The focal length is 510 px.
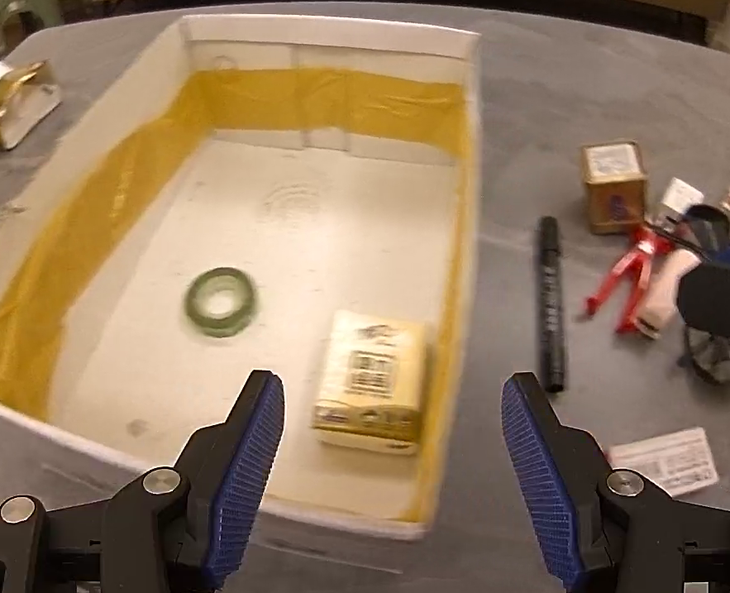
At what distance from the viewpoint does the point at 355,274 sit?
13.30 inches

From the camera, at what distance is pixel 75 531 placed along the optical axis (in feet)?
0.230

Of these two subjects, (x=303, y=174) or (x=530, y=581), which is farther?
(x=303, y=174)

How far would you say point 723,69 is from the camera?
53.4 centimetres

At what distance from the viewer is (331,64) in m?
0.342

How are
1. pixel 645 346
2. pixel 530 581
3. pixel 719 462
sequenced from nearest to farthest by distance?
pixel 530 581
pixel 719 462
pixel 645 346

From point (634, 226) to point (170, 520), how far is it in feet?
1.196

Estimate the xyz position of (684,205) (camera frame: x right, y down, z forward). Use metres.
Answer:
(0.255, -0.068, 0.346)

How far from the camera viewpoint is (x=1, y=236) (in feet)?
0.674

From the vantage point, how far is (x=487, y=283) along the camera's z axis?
0.333m

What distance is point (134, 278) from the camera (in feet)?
1.106

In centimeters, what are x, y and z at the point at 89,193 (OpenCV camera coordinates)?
(-16.8, -5.9, 27.3)

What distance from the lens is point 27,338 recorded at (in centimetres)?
23.5

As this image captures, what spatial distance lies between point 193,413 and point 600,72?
21.21 inches

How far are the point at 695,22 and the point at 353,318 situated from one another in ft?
6.696

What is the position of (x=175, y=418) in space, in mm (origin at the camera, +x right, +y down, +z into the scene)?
(-111, 73, 279)

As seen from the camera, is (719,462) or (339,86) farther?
(339,86)

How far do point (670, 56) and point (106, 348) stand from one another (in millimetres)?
720

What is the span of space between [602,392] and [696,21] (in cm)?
197.6

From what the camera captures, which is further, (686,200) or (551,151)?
(551,151)

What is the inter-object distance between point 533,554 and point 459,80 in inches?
12.01

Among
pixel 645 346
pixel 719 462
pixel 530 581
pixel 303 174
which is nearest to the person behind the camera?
pixel 530 581

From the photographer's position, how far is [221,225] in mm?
365
